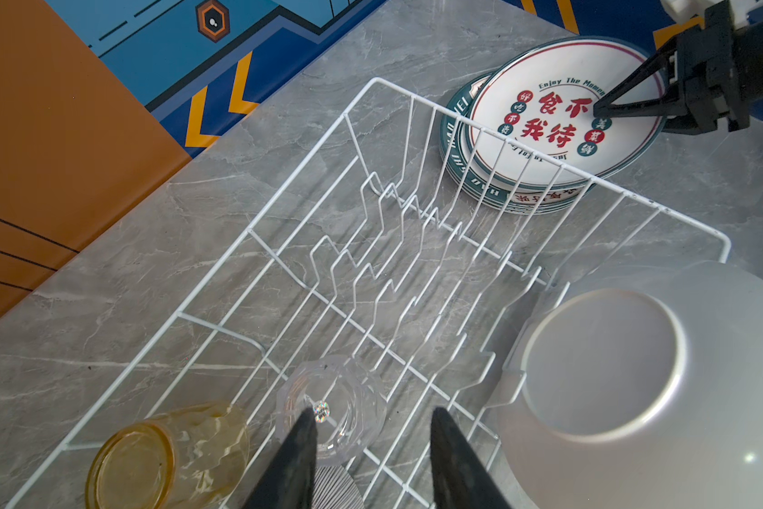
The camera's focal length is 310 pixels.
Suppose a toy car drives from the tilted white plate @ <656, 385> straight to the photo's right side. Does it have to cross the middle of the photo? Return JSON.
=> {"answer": "no"}
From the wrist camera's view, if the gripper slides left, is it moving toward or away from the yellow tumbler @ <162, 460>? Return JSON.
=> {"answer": "toward"}
